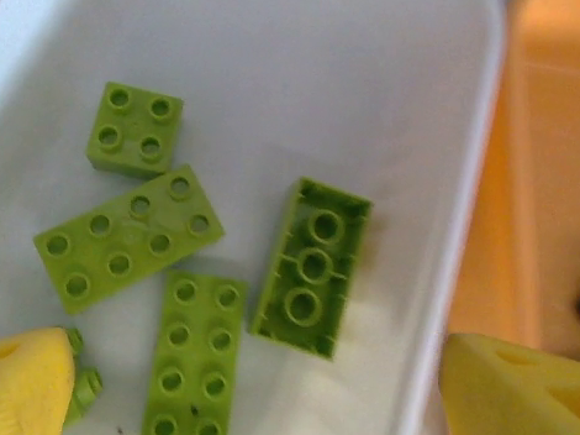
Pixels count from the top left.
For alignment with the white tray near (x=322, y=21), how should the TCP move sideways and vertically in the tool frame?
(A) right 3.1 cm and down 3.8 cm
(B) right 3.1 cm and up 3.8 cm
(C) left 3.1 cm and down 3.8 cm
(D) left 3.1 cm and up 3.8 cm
B
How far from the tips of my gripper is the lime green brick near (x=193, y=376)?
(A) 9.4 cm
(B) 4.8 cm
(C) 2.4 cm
A
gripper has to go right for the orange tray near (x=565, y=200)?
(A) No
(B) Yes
B
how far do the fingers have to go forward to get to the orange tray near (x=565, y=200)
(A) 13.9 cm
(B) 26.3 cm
A
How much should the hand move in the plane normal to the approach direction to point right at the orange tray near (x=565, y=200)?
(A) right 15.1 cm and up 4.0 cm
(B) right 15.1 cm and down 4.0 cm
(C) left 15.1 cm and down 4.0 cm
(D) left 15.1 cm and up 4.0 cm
B
